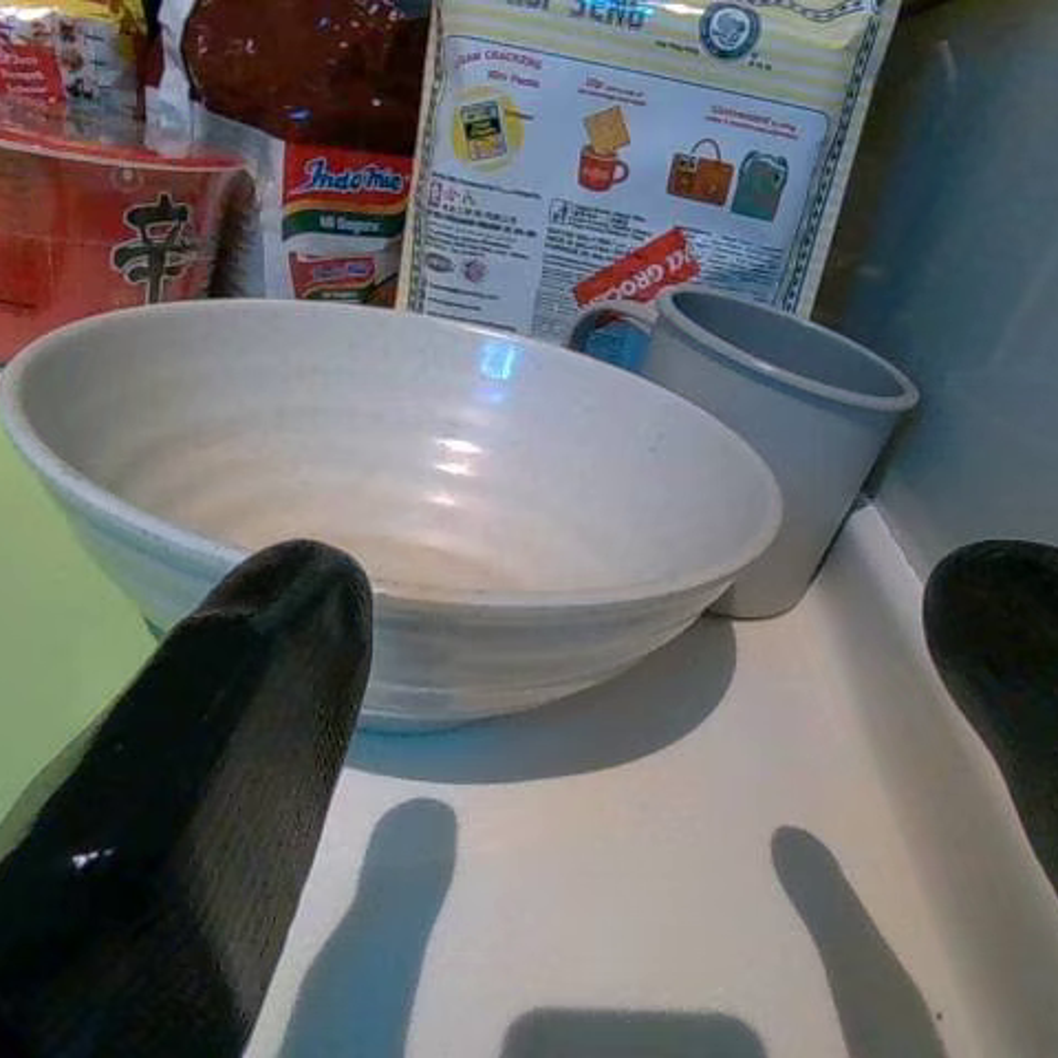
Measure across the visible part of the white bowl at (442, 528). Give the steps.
Actual size ≈ 12.1 cm
Edges: (10, 434), (721, 589)
Apparent size = √((721 - 10)² + (589 - 434)²) = 728 px
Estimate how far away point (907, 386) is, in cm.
27.2
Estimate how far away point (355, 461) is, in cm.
25.5
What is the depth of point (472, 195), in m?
0.309
